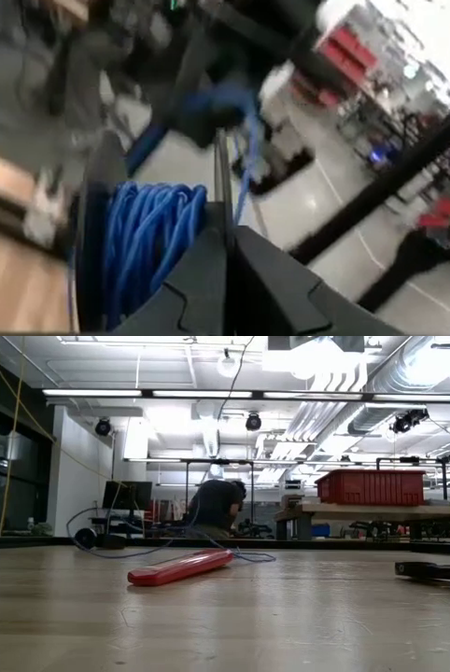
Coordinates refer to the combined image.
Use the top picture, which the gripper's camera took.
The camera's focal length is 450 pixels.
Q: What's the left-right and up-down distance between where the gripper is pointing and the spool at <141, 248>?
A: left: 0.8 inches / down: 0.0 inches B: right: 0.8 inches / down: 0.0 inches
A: A
